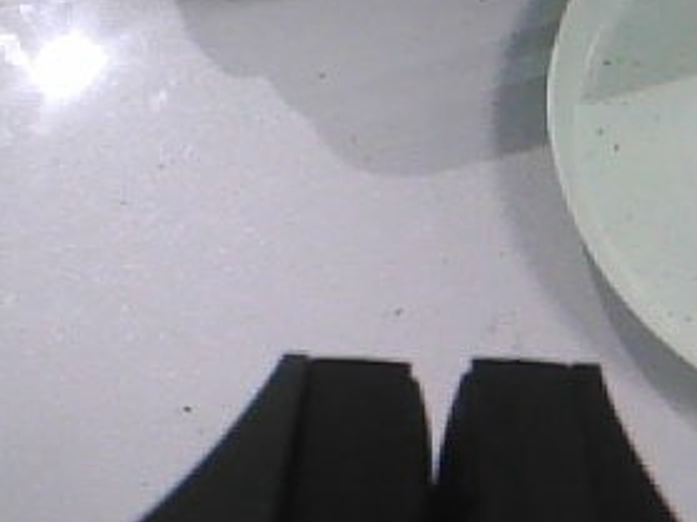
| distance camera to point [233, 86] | 37 centimeters |
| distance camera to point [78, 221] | 36 centimeters |
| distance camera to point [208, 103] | 37 centimeters |
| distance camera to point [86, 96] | 37 centimeters |
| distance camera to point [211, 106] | 37 centimeters |
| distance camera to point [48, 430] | 34 centimeters |
